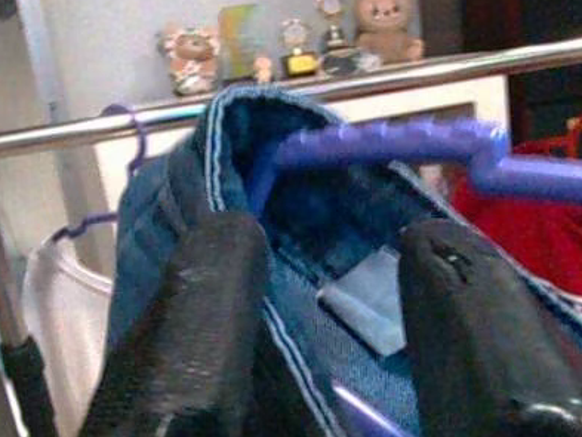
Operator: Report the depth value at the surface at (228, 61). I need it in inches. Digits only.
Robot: 44.1
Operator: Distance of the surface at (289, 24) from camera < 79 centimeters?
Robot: No.
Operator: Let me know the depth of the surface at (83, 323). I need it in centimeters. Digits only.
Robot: 56.9
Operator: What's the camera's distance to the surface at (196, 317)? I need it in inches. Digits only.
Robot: 2.7
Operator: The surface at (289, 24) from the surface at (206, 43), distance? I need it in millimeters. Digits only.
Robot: 158
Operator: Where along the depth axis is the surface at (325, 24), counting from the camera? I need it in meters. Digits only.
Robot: 1.131
